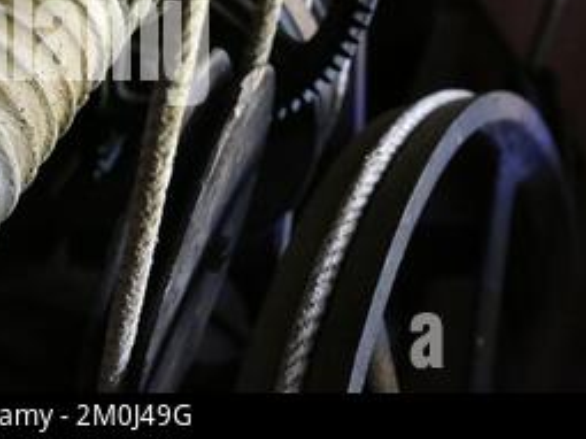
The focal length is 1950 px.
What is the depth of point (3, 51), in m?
1.224
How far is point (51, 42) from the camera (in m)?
1.253
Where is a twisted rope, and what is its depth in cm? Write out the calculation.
Location: (345, 237)
Endpoints: (276, 389), (437, 93)
Size in the image = √((437 − 276)² + (389 − 93)²) = 337 px
Actual size ≈ 23.8 cm
Distance = focal length × actual size / size in the image = 1950 × 23.8 / 337 = 137.7 cm
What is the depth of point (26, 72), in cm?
123.0
